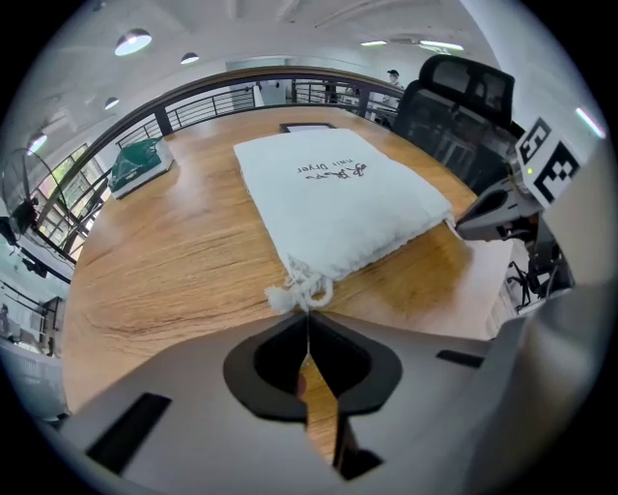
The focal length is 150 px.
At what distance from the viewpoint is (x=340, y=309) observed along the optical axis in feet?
0.365

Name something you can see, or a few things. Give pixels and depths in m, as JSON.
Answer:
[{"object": "flat white cloth bag", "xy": [332, 198], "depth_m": 0.170}, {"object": "knotted white drawstring", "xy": [301, 289], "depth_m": 0.116}]

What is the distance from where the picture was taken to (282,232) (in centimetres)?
14.1

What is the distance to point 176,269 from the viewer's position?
0.393 feet

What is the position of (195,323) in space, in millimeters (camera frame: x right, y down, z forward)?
(-94, 69, 96)

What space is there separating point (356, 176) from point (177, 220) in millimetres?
260

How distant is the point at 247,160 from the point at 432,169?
0.436 meters

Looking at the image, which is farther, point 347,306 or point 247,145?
point 247,145

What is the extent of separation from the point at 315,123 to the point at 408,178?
330 mm

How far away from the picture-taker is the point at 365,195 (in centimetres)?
17.6

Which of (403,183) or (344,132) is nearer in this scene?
(403,183)

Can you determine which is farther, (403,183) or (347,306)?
(403,183)

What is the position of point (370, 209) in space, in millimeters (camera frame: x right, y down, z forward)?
(76, -39, 163)

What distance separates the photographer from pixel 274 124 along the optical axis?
0.384 meters

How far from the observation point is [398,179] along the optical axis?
0.202 metres

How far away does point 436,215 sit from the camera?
161 mm

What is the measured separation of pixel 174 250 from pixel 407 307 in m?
0.249

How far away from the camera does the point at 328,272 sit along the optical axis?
4.66 inches
